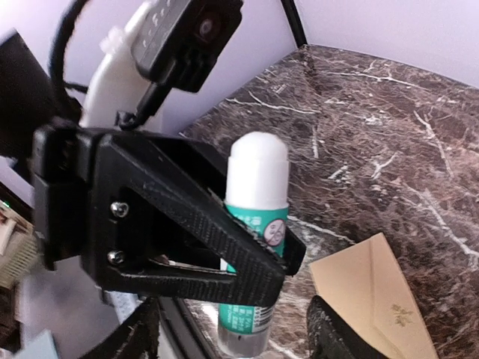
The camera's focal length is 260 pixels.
Which side of the envelope seen at 361,282, right or left from the camera's view, is farther from the glue stick seen at 258,164 for a hand to reach in?
[A] right
[B] left
A
If a spotlight sweeping sideways lit the envelope seen at 361,282 first and then the glue stick seen at 258,164, which way was it moving, right or left?
[A] left
[B] right
A
If y grows downward from the top of the photo, does the glue stick seen at 258,164 have a bigger y than the envelope seen at 361,282?
[A] yes
[B] no
B
Flicking between left and right images of a stereo camera here, which would appear to jump less: the envelope seen at 361,282 or the glue stick seen at 258,164?
[A] the glue stick
[B] the envelope
B
